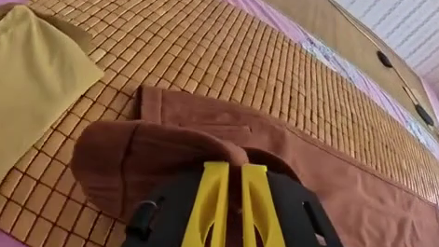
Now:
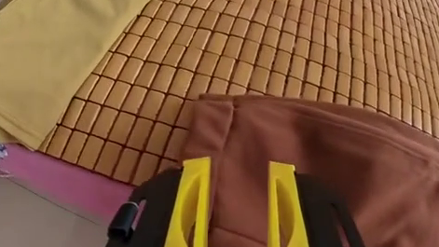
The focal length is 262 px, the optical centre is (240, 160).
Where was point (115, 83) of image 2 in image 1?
[51, 161]
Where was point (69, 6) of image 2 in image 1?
[21, 71]
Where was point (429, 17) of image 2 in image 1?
[339, 119]
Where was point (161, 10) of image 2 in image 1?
[103, 95]
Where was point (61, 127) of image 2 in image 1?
out of view
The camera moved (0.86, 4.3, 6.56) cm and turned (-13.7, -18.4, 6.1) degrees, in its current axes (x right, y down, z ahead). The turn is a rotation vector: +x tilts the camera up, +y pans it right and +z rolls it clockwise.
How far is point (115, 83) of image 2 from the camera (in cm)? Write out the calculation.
In image 1: (51, 161)
Lens distortion: too large to triangulate
Depth: about 32.9 cm
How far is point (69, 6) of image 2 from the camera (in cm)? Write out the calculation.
In image 1: (21, 71)
Lens distortion: too large to triangulate
Depth: about 32.1 cm
